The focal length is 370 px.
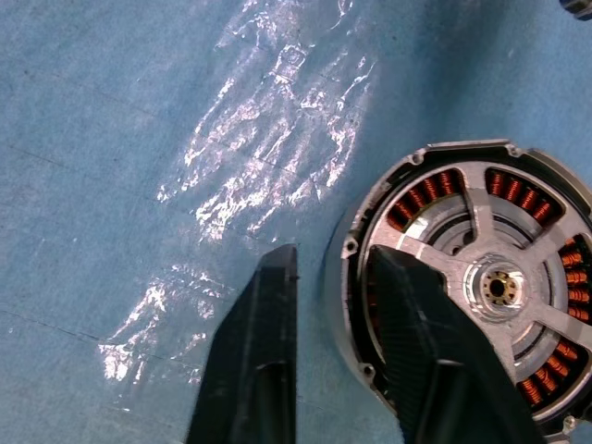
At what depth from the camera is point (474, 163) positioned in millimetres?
106

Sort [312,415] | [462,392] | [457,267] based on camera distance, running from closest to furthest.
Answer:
[462,392] < [457,267] < [312,415]

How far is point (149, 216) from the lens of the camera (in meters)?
0.117

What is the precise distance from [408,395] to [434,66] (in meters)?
0.128

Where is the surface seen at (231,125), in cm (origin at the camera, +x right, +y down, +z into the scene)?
(-2.1, -3.4, 12.6)

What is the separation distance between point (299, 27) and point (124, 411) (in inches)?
5.65

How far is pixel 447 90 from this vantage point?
0.477 feet

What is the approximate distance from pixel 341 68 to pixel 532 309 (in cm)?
10.2

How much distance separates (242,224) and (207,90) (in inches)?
1.88

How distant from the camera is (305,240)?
0.419 feet

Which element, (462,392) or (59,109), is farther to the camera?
(59,109)

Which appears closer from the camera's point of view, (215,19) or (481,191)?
(481,191)

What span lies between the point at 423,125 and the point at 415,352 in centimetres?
10.2

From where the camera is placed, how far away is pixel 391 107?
0.140m

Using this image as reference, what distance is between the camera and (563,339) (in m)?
0.103

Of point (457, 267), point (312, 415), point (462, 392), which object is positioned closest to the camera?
point (462, 392)

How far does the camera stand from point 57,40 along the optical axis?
4.53 inches

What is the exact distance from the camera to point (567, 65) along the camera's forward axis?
160 millimetres

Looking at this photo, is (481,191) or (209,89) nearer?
(481,191)

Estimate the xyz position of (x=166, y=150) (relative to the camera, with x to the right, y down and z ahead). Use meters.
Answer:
(-0.042, -0.024, 0.120)

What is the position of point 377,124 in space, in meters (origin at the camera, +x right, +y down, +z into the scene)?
(0.032, -0.037, 0.138)

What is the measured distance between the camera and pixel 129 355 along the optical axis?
0.368 feet
